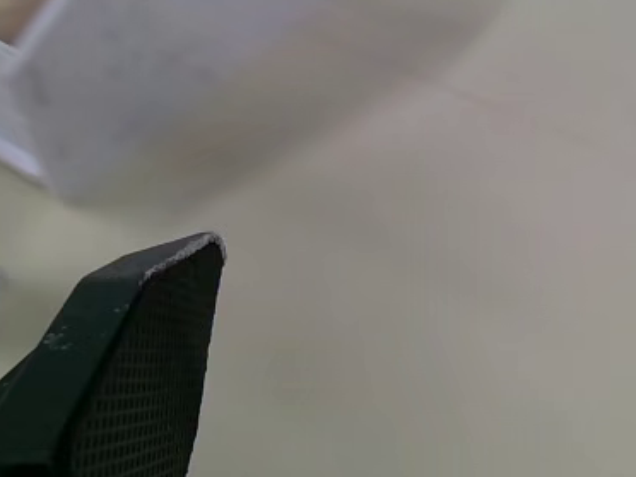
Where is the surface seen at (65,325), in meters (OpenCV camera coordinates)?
(-0.025, 0.009, 0.070)

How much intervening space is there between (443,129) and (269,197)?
87 mm

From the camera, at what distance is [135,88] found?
282 millimetres

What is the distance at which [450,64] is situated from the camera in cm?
33.0

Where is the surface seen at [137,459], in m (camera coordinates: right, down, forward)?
(-0.018, 0.022, 0.071)

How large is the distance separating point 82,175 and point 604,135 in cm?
22.8

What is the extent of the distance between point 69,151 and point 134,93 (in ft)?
0.12

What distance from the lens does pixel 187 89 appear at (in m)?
0.31

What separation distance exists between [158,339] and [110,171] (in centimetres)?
22.1

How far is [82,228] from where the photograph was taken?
0.27 metres

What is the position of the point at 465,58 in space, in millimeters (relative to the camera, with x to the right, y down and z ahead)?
(75, -91, 333)

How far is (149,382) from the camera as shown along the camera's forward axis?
0.07 metres

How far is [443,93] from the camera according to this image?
31.7 cm

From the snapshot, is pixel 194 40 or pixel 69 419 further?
pixel 194 40

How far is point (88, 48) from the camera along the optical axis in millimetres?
251

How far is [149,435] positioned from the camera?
7.5 centimetres

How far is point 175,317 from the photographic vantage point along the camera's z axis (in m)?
0.08

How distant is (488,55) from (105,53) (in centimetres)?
18.5

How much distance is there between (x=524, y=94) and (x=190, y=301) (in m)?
0.27

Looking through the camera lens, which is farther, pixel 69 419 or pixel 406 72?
pixel 406 72
